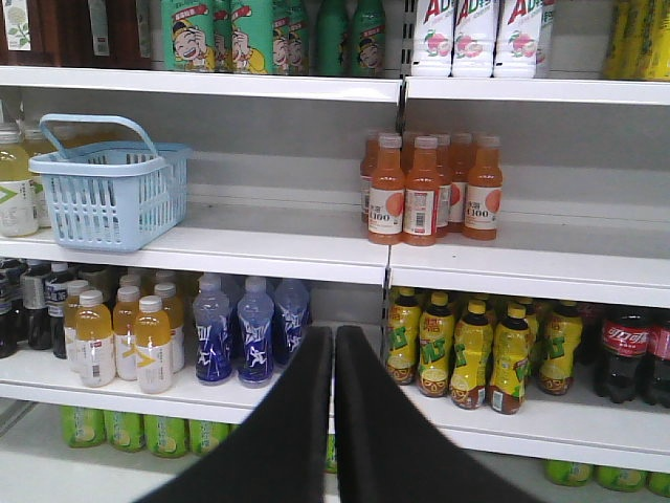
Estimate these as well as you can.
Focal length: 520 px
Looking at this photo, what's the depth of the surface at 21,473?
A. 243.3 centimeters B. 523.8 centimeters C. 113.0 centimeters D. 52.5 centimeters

C

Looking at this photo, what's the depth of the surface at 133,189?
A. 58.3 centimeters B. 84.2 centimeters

B

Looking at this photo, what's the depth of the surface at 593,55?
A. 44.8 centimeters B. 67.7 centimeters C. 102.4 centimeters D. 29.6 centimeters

C

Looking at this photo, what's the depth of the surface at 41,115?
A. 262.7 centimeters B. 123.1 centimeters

B

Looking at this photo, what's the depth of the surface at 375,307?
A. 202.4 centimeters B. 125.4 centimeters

B

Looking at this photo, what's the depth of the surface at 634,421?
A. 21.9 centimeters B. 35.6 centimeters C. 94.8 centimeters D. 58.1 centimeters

C

